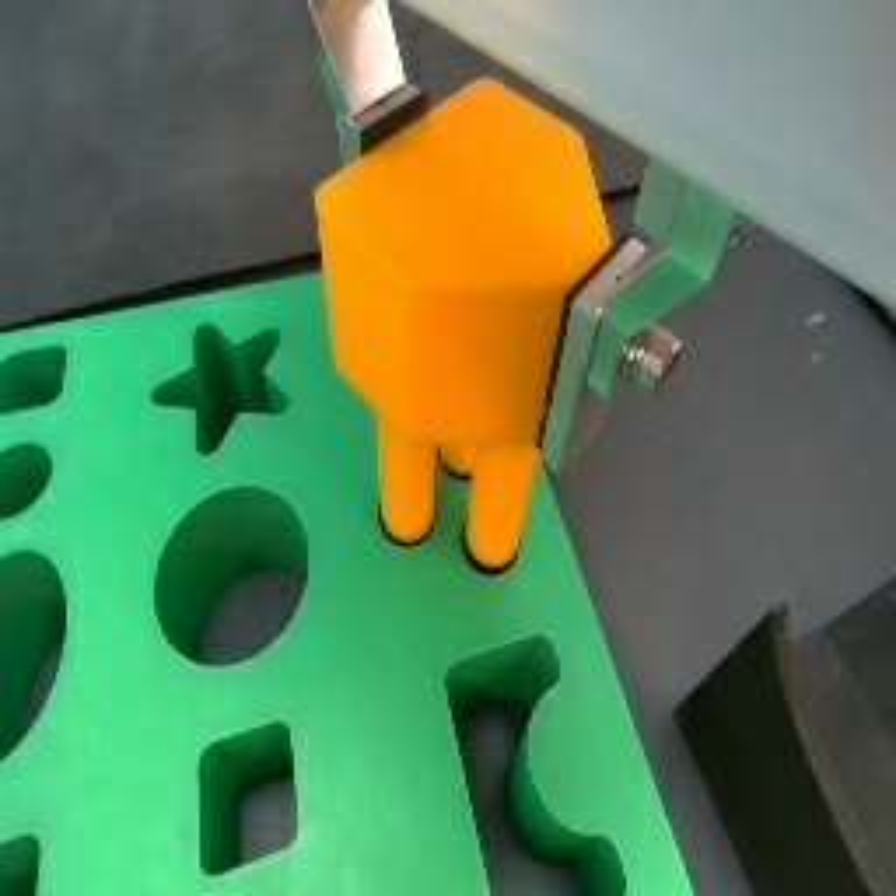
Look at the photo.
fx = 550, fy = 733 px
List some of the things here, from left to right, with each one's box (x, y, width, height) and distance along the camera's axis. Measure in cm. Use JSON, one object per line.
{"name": "green shape sorting board", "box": [0, 276, 690, 620], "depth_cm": 20.9}
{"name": "black plastic part", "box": [679, 581, 217, 315], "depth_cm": 16.7}

